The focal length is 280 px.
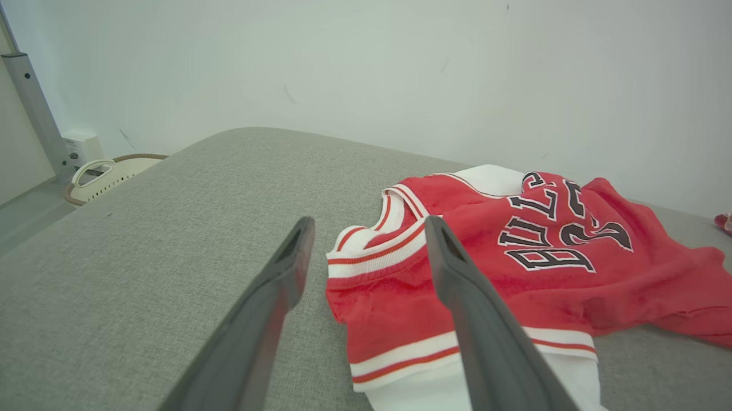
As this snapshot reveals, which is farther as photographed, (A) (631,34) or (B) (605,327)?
(A) (631,34)

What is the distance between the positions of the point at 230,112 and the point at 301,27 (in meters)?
0.243

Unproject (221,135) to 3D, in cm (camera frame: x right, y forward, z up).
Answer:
(-22.6, 42.2, 12.7)

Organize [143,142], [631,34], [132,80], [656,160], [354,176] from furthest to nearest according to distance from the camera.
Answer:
[143,142]
[132,80]
[656,160]
[631,34]
[354,176]

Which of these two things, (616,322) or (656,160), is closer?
(616,322)

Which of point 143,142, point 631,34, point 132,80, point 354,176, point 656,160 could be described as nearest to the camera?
point 354,176

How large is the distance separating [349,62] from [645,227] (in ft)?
1.706

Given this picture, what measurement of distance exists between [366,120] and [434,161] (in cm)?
22.9

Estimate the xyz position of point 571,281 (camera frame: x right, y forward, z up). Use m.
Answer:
(0.149, 0.195, -0.048)

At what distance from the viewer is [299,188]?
288 mm

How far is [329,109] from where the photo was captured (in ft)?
1.911

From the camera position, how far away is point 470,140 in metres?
0.577

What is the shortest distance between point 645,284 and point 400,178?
241 millimetres

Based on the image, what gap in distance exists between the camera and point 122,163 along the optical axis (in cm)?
63.6

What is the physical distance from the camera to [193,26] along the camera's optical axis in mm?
534

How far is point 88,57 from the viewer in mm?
584

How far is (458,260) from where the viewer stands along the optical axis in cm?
8.0

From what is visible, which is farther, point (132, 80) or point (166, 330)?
point (132, 80)

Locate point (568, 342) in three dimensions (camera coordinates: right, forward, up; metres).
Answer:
(0.124, 0.162, -0.078)

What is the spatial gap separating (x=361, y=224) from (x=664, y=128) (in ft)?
2.238

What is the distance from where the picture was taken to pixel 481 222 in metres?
0.224

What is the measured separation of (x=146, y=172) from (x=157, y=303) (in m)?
0.215

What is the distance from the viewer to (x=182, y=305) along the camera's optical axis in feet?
0.567
